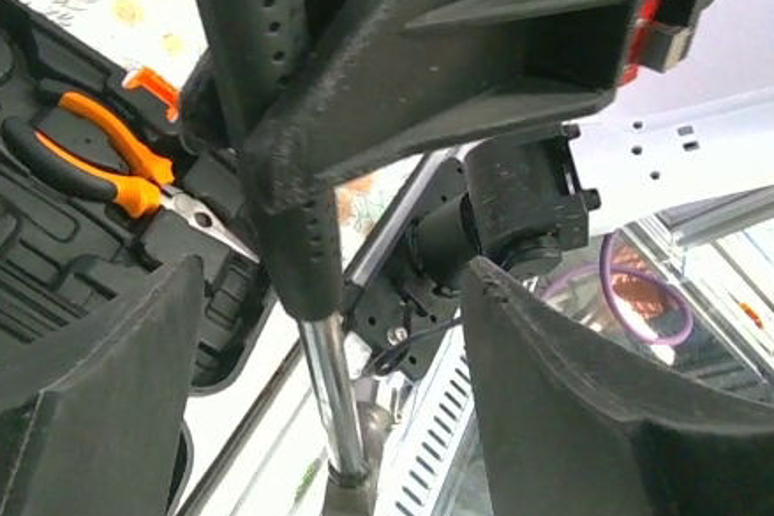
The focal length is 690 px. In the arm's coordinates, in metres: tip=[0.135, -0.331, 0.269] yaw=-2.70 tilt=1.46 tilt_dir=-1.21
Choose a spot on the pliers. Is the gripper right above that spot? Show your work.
Pliers: at (140, 192)
Spot straight below the gripper: (328, 270)
Gap right in the image ≈ 0.019 m (measured parallel to the ground, though from here the point appears left of the landing spot)
Gap up in the image ≈ 0.140 m
Image right, in the arm's axes = (cos(yaw), sin(yaw)) = (cos(-2.70), sin(-2.70)) = (-0.904, -0.427)
Image up, in the arm's axes = (-sin(yaw), cos(yaw)) = (0.427, -0.904)
Move = gap right × image right + gap up × image up = 0.019 × (-0.904, -0.427) + 0.140 × (0.427, -0.904) = (0.043, -0.135) m
Target = tip + move = (0.135, -0.331) + (0.043, -0.135) = (0.178, -0.466) m
Distance to move = √(0.043² + (-0.135)²) = 0.142 m
Lined up (within 0.02 m)? 0.142 ≥ 0.02, so no
